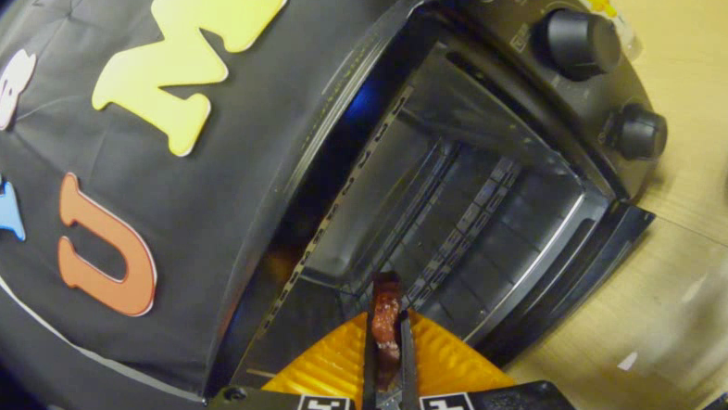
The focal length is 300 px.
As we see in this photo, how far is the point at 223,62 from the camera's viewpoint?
1.315 feet

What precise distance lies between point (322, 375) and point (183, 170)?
0.493 metres

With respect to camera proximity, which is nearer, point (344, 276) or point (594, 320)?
point (594, 320)

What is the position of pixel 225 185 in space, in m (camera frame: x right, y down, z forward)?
(-0.238, -0.036, 0.463)

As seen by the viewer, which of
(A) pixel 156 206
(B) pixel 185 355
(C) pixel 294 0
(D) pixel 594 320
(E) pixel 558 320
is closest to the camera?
(D) pixel 594 320

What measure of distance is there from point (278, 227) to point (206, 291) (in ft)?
1.708

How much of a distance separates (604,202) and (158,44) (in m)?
0.680

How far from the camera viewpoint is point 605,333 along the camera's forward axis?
0.125m

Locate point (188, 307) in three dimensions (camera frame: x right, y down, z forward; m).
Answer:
(-0.373, 0.244, 0.503)

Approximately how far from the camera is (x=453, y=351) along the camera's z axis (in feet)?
0.301

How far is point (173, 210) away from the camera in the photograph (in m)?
0.457

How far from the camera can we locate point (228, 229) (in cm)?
48.2

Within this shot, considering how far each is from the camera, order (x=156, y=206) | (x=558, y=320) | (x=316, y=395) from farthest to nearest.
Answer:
(x=156, y=206)
(x=558, y=320)
(x=316, y=395)

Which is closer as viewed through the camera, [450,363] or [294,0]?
[450,363]

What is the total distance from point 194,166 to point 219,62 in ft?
0.682

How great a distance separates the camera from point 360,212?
52.2cm

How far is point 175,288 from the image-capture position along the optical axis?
0.488 meters

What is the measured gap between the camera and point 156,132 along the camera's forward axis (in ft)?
1.365

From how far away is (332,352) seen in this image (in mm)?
95

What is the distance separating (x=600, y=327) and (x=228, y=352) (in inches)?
9.11

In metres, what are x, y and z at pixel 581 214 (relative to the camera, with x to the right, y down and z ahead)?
(0.155, 0.009, 0.168)

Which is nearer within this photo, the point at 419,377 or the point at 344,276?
the point at 419,377

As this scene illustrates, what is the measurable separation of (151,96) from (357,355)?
0.568 meters
